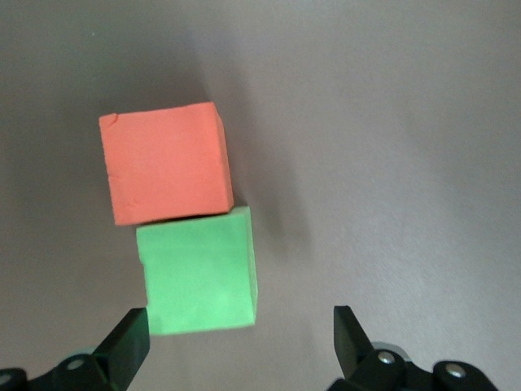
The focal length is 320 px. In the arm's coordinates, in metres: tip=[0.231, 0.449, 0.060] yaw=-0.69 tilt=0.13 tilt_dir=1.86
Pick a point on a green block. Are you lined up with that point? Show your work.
Green block: pixel (198, 270)
Going straight down, the gripper lands at: (242, 309)
Gap right in the image ~ -0.023 m
Gap up in the image ~ 0.020 m
Image right, in the arm's axes = (cos(yaw), sin(yaw)) = (cos(-0.69), sin(-0.69)) = (0.771, -0.637)
Image up, in the arm's axes = (-sin(yaw), cos(yaw)) = (0.637, 0.771)
Move = gap right * image right + gap up * image up = -0.023 * (0.771, -0.637) + 0.020 * (0.637, 0.771) = (-0.005, 0.030) m
New position = tip + move = (0.231, 0.449) + (-0.005, 0.030) = (0.226, 0.479) m
Length of the move = sqrt((-0.005)**2 + 0.030**2) = 0.030 m
Lined up (within 0.02 m)? 0.030 >= 0.02, so no
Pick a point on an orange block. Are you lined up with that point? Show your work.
Orange block: pixel (164, 173)
Going straight down, the gripper lands at: (242, 309)
Gap right in the image ~ -0.039 m
Gap up in the image ~ 0.072 m
Image right, in the arm's axes = (cos(yaw), sin(yaw)) = (cos(-0.69), sin(-0.69)) = (0.771, -0.637)
Image up, in the arm's axes = (-sin(yaw), cos(yaw)) = (0.637, 0.771)
Move = gap right * image right + gap up * image up = -0.039 * (0.771, -0.637) + 0.072 * (0.637, 0.771) = (0.016, 0.080) m
New position = tip + move = (0.231, 0.449) + (0.016, 0.080) = (0.247, 0.529) m
Length of the move = sqrt(0.016**2 + 0.080**2) = 0.082 m
Lined up (within 0.02 m)? 0.082 >= 0.02, so no
